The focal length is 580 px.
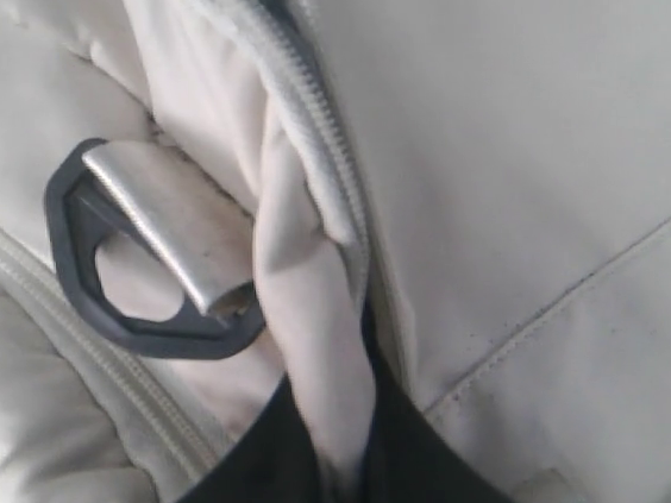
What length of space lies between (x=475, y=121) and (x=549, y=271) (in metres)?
0.055

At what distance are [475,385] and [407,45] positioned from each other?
112mm

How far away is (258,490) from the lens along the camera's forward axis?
0.232ft

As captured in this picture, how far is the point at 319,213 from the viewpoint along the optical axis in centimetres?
10.2

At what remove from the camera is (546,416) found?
0.196m

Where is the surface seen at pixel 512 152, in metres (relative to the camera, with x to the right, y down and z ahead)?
(0.058, -0.032, 0.193)

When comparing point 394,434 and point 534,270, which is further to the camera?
point 534,270

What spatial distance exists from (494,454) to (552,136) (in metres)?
0.106

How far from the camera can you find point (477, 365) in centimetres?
19.2

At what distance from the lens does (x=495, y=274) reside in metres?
0.193

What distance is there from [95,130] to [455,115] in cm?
11.0

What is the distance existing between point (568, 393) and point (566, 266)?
1.63 inches

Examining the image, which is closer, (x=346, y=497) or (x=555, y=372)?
(x=346, y=497)

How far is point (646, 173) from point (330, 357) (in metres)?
0.156

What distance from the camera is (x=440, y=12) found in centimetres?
19.0

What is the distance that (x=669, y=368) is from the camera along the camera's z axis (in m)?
0.202

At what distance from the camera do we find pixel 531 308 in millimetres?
195

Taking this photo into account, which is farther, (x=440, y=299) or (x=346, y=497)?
(x=440, y=299)

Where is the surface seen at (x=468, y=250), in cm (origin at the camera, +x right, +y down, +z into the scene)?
(4.3, 0.0, 19.2)

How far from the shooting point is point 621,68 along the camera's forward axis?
0.648ft

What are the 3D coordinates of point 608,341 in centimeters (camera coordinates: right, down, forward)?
(9.1, 3.0, 19.9)
